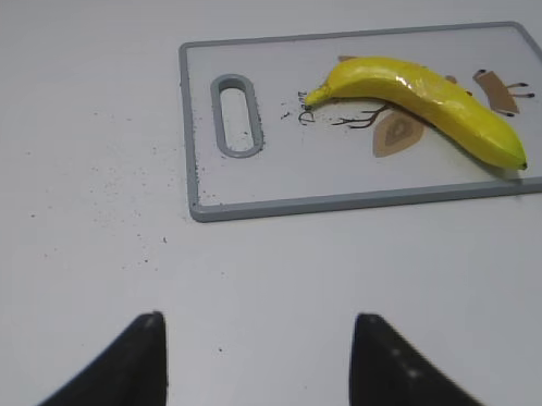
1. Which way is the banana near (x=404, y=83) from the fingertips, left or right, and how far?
Right by 13.1 cm.
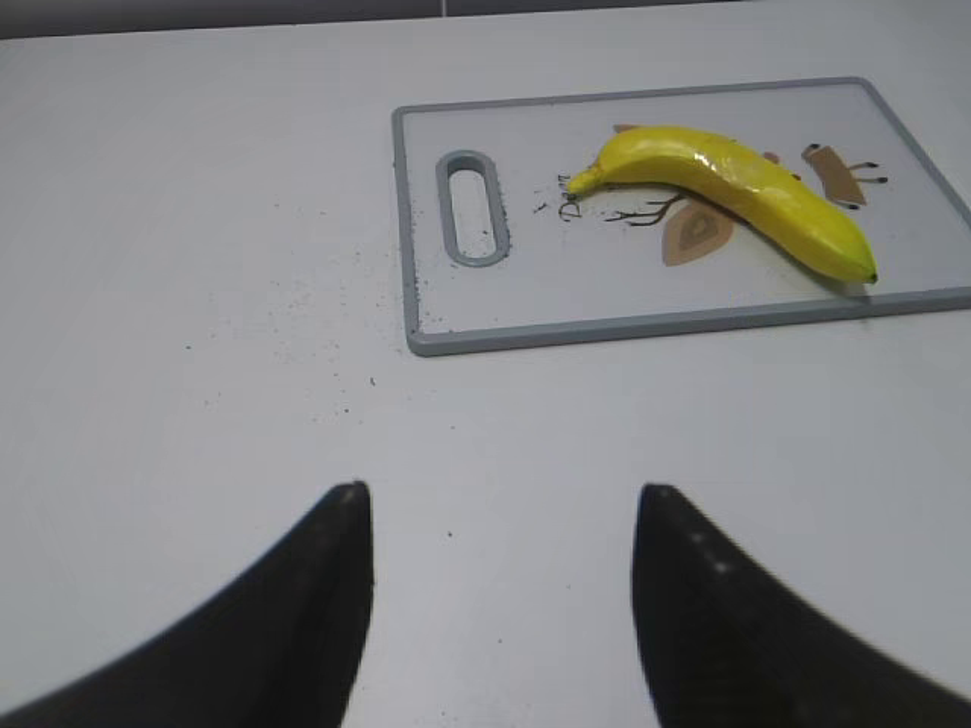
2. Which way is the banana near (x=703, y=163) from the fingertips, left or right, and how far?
Right by 12.9 cm.
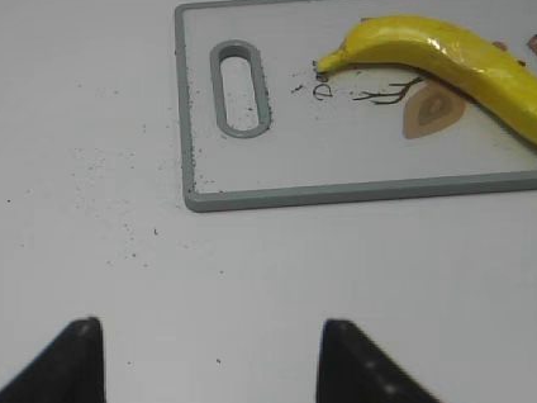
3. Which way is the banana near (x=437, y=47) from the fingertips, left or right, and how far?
Right by 16.9 cm.
